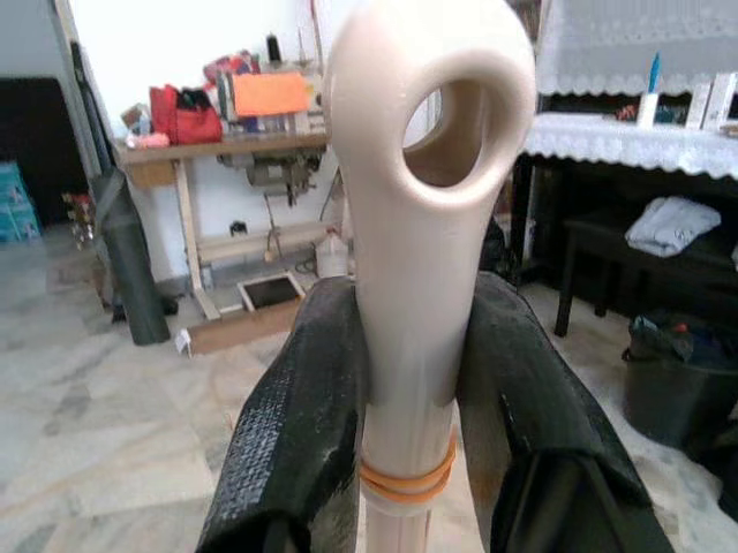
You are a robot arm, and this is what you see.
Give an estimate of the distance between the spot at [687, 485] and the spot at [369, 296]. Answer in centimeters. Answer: 133.6
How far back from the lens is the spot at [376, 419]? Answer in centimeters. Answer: 9.5
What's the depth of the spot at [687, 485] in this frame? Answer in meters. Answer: 1.095
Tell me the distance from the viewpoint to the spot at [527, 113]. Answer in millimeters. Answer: 65
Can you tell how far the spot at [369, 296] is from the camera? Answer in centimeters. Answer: 7.8
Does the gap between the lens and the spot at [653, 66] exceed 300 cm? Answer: No.
